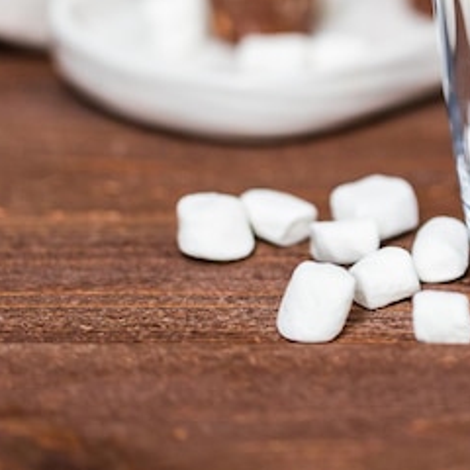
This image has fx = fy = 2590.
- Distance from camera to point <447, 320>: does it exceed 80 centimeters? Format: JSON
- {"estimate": false}
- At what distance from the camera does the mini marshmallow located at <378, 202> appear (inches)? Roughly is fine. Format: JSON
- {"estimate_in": 20}
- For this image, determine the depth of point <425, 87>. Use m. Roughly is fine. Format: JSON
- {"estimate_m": 0.57}
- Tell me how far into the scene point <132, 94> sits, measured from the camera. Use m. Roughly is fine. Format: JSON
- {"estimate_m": 0.56}
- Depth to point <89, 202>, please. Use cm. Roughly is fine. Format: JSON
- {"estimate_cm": 52}
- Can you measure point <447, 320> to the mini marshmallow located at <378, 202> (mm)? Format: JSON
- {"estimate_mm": 50}
